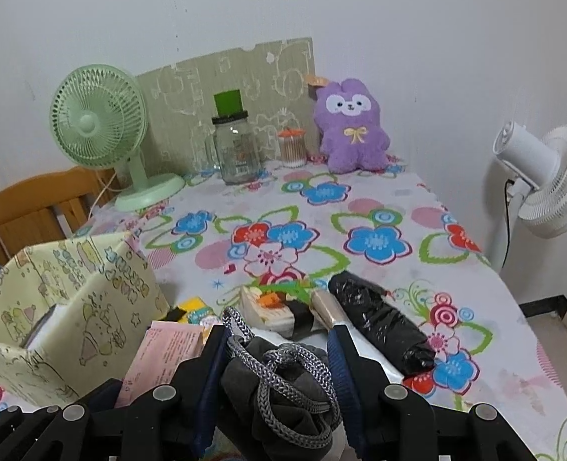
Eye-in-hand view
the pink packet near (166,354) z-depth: 15.7 cm.
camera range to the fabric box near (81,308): 17.8 cm.
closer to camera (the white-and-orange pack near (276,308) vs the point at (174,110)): The white-and-orange pack near (276,308).
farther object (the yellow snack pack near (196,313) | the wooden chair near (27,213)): The wooden chair.
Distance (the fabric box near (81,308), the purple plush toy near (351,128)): 52.9 cm.
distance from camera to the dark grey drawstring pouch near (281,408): 8.7 cm.
